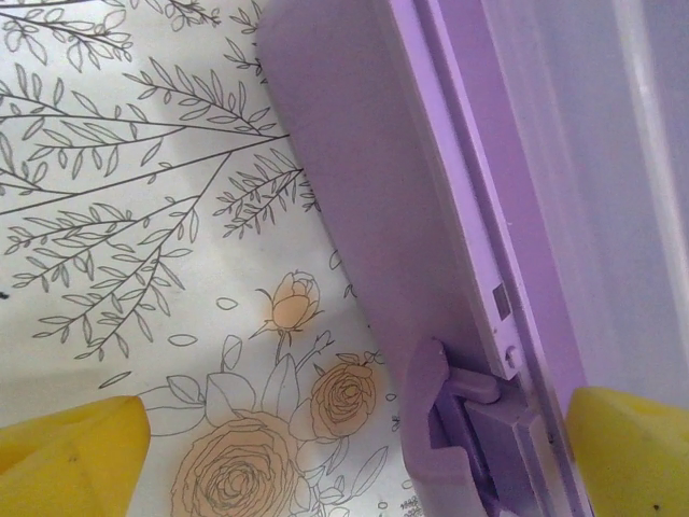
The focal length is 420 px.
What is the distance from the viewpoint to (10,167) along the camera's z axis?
0.317 ft

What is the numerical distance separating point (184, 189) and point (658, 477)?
12.1 centimetres

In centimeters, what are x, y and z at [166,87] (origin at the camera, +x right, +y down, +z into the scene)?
(-5.0, -4.7, 11.4)

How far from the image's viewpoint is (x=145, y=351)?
0.11 metres

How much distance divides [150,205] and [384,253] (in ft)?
0.21

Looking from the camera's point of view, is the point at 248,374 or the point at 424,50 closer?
the point at 424,50

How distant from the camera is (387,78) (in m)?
0.08

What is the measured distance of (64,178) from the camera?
0.335 feet

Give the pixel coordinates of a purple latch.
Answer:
[447, 431]

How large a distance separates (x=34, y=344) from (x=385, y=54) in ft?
0.34

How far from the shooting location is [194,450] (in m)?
0.12

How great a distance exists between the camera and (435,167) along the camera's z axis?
0.07 m

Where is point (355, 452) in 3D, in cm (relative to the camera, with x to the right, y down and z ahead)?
(0.3, 6.9, 14.8)

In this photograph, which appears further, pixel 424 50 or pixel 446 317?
pixel 446 317

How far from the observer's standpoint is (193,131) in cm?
11.8

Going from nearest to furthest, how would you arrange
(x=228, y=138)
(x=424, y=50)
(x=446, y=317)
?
(x=424, y=50) < (x=446, y=317) < (x=228, y=138)

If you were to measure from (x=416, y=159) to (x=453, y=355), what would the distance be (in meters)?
0.05

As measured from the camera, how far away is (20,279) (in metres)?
0.10
